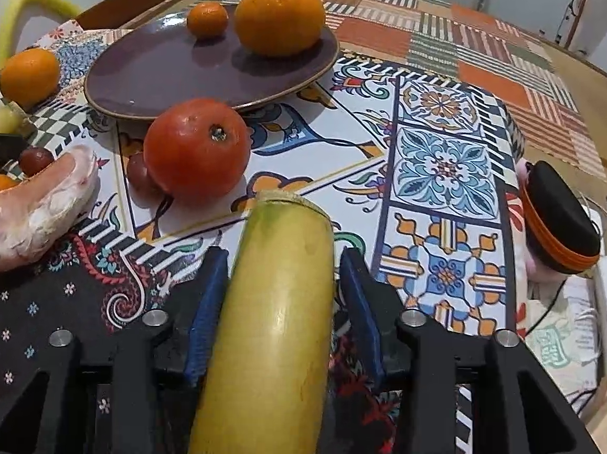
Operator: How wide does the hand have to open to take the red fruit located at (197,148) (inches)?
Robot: The red fruit located at (197,148): about 1.8 in.
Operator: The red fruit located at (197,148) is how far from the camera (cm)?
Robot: Around 12.4 cm.
